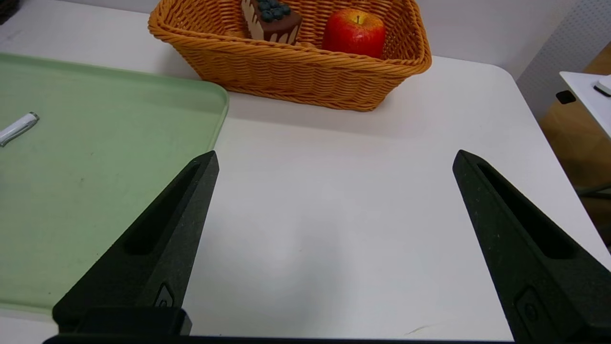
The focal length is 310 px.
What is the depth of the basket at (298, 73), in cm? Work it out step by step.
Actual span ≈ 26.5 cm
Opposite edges: (182, 55), (430, 55)
Span in pixels = 430 - 182 = 248 px
Depth = focal length · actual span / span in pixels = 310 · 26.5 / 248 = 33.1 cm
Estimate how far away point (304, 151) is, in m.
0.341
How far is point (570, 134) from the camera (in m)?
1.715
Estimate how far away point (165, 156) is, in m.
0.310
